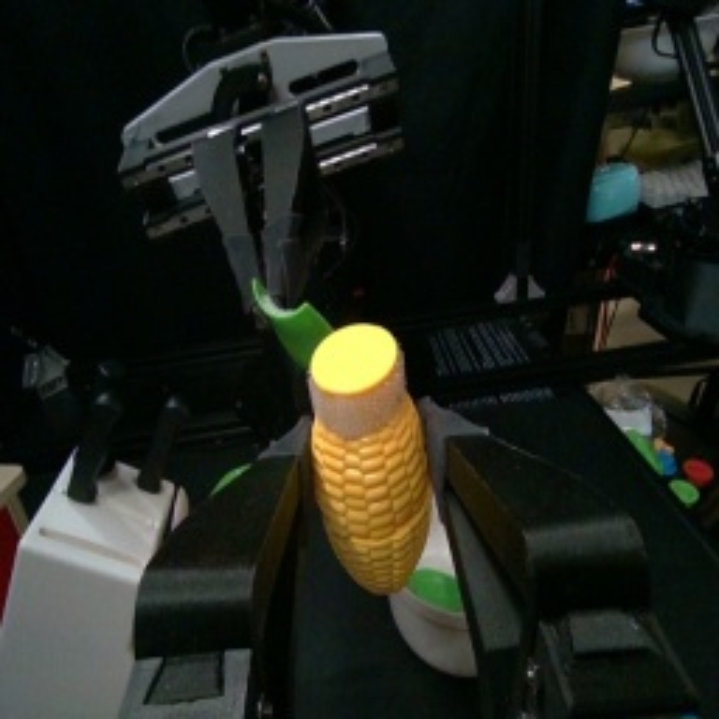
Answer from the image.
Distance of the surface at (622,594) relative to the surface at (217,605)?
About 6.6 centimetres

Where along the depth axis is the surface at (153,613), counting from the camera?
About 7.0 centimetres

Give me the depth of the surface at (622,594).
About 7.2 centimetres

